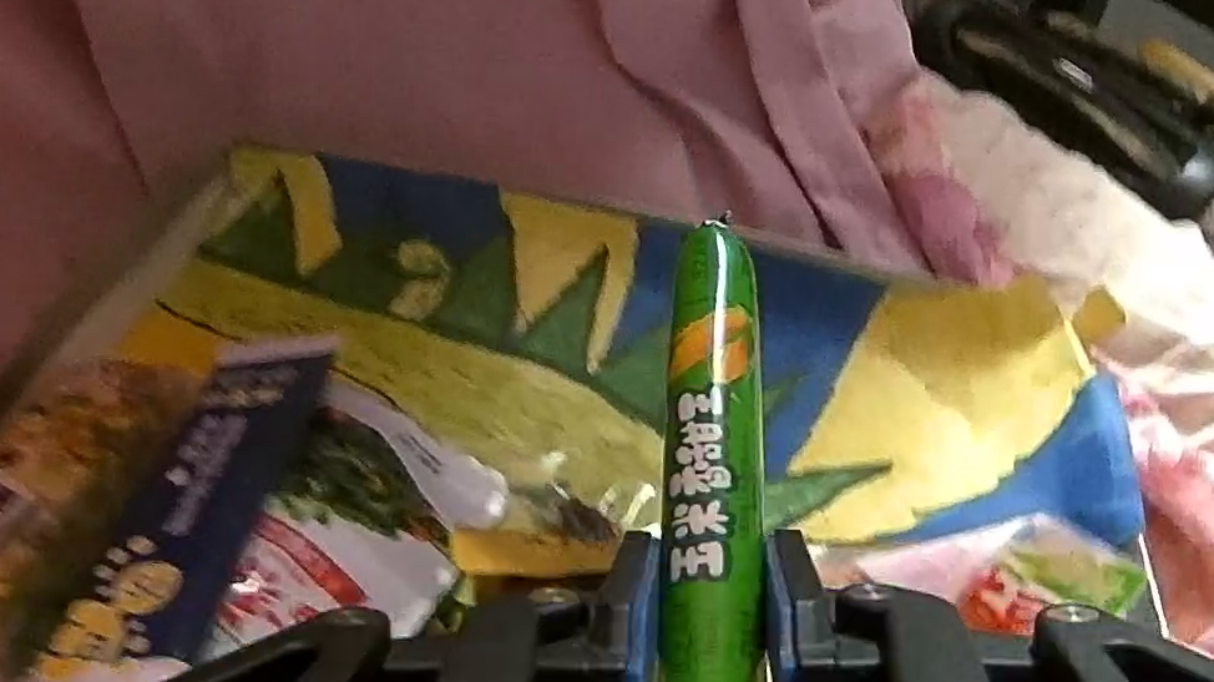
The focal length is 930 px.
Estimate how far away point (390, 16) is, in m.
0.365
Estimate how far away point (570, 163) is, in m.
0.393
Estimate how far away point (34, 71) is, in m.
0.286
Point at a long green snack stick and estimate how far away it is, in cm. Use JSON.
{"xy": [708, 632], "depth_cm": 13.6}
